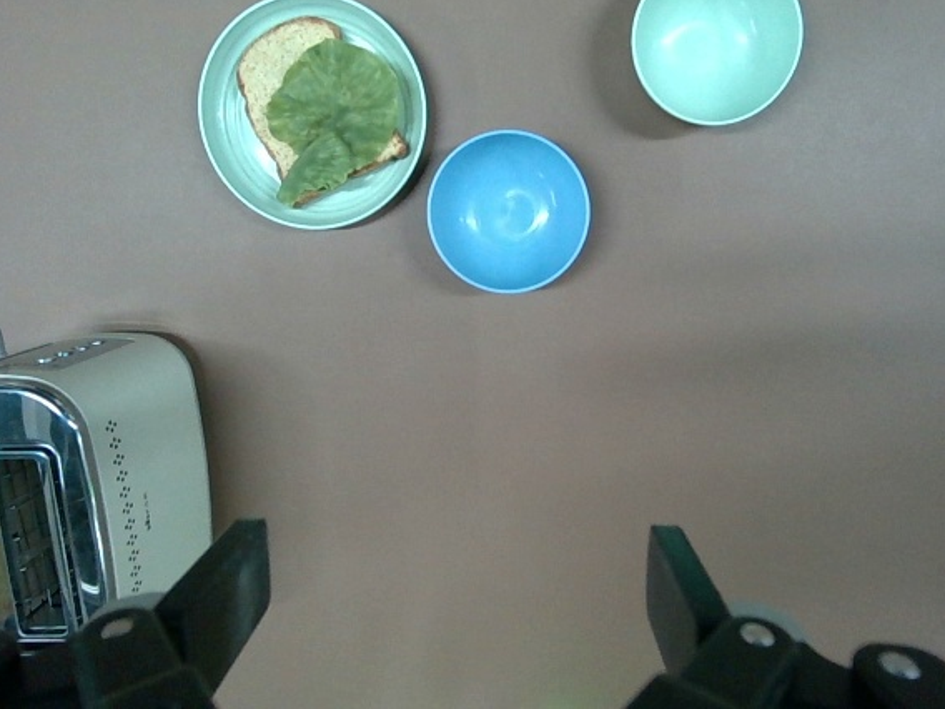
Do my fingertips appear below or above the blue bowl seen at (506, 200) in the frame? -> The fingertips appear below the blue bowl seen at (506, 200) in the frame.
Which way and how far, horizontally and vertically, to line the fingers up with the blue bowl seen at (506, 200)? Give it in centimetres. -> To line the gripper up with the blue bowl seen at (506, 200), it should move 1.6 centimetres to the right and 12.9 centimetres up.
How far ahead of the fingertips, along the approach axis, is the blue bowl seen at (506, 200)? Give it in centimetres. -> Measured along the approach axis, the fingertips are short of the blue bowl seen at (506, 200) by 42.4 centimetres.
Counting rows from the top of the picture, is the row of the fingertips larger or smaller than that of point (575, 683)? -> The row number is smaller for the fingertips.
